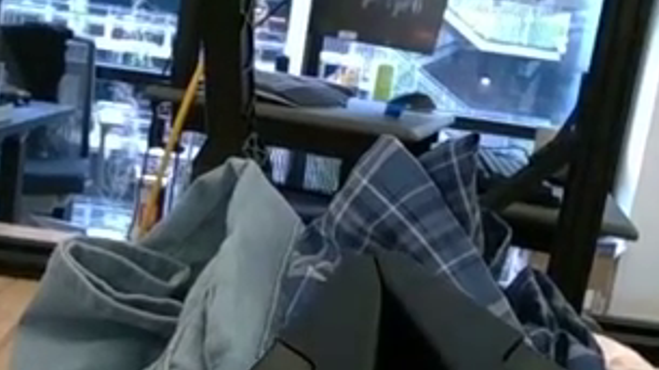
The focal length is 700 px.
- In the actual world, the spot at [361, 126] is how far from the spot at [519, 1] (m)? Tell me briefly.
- Roughly 2.414 meters.
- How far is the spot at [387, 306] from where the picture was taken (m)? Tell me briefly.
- About 0.088 meters from the camera.
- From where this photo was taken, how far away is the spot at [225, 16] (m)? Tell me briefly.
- 0.585 meters.
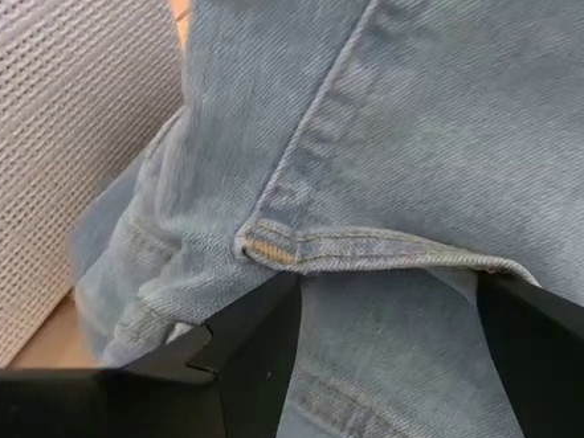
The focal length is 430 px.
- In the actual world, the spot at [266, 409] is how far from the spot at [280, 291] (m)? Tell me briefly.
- Roughly 0.024 meters.
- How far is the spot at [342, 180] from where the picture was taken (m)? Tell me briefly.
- About 0.111 meters from the camera.
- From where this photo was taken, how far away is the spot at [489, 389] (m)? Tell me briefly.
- 0.107 meters.
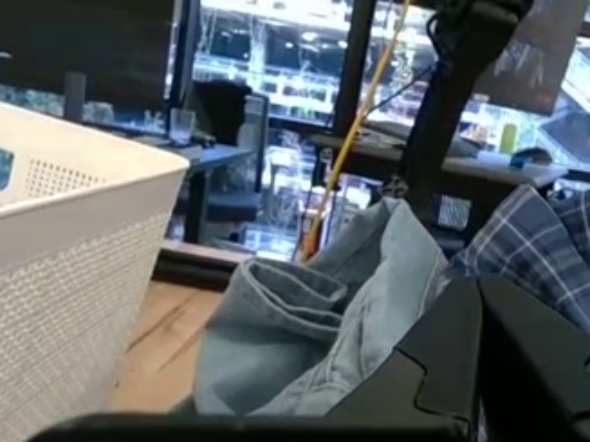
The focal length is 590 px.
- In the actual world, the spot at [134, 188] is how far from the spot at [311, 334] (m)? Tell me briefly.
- Roughly 0.159 meters.
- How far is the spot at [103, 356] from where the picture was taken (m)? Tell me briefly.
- About 0.330 meters from the camera.
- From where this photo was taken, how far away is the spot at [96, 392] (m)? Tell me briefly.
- 0.343 meters.
